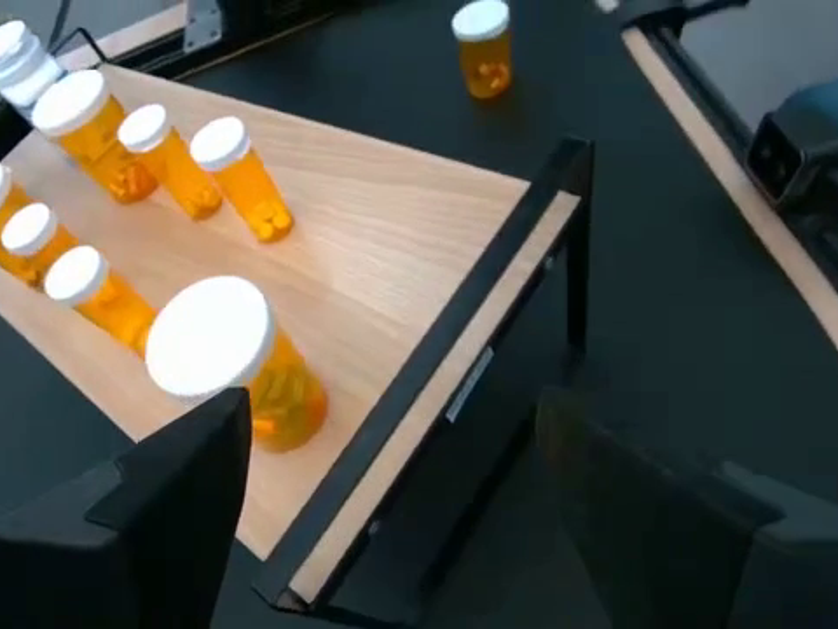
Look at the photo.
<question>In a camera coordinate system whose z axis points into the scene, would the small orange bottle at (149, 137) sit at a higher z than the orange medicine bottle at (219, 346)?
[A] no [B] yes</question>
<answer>B</answer>
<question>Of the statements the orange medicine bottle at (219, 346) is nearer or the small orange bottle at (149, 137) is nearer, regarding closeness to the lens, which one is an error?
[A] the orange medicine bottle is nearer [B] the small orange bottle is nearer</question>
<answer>B</answer>
